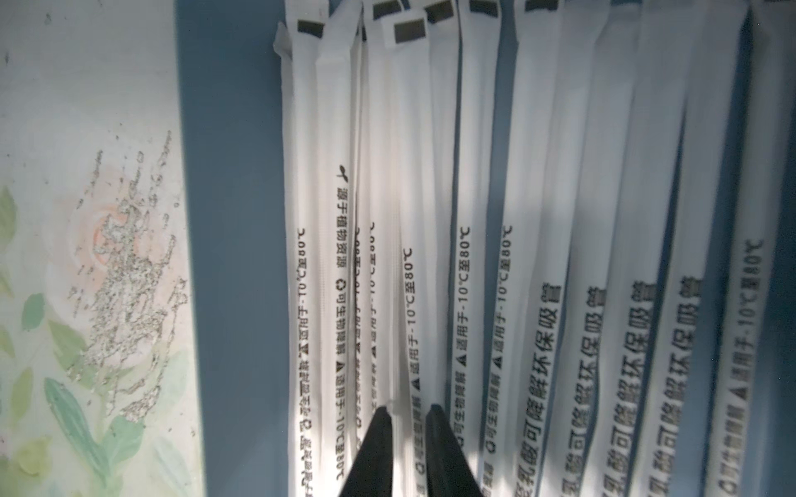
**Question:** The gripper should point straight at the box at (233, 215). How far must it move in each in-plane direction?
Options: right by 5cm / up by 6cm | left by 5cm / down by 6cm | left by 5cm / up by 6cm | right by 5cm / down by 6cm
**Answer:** left by 5cm / up by 6cm

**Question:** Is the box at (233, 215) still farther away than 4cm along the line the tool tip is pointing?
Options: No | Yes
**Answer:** No

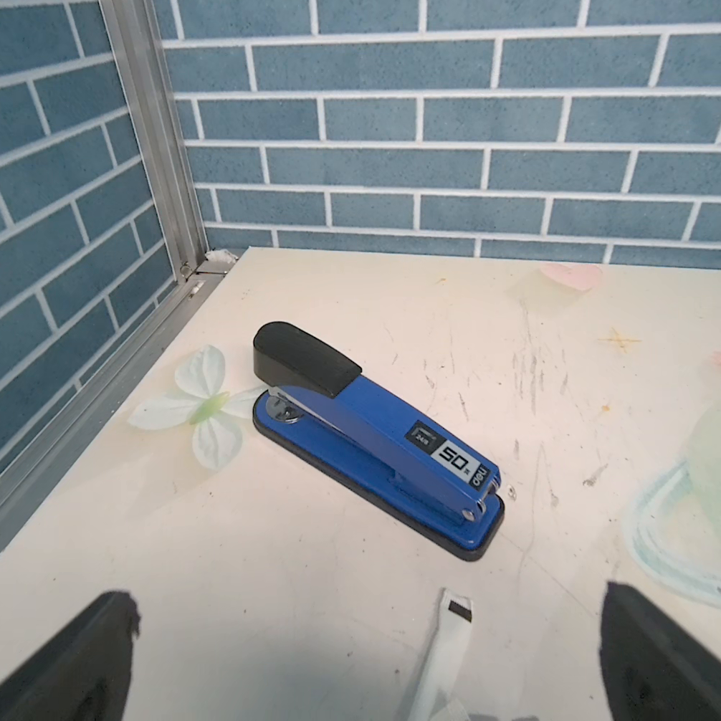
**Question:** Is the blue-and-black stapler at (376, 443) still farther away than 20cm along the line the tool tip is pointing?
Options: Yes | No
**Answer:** No

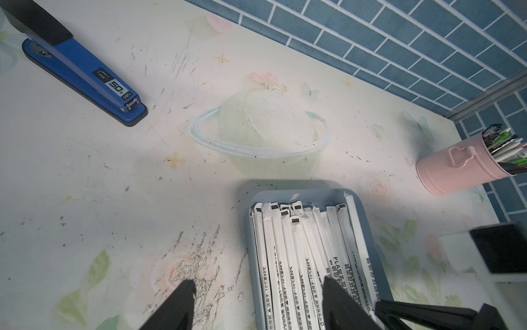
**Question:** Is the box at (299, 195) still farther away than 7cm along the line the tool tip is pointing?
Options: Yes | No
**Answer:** Yes

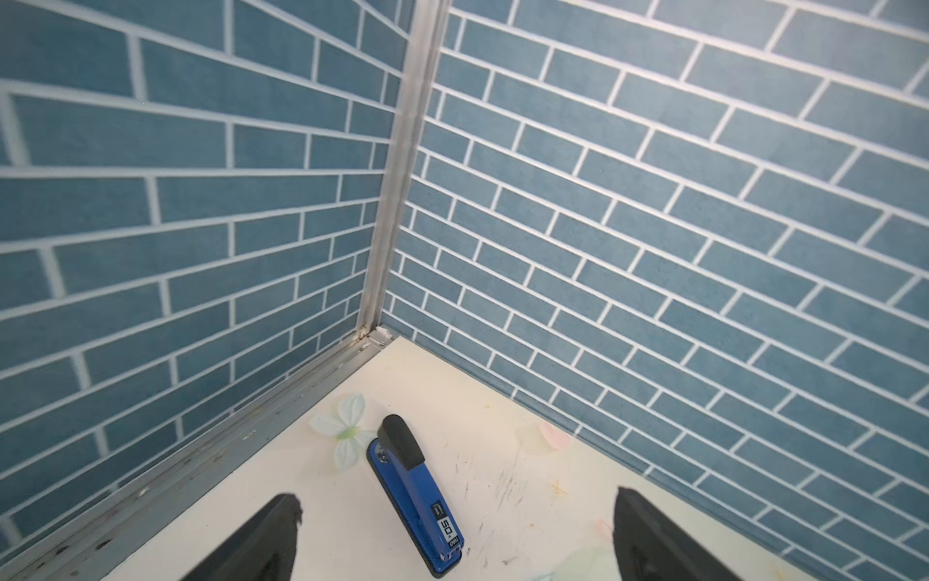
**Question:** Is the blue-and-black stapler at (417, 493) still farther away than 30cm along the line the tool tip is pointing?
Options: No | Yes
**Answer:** No

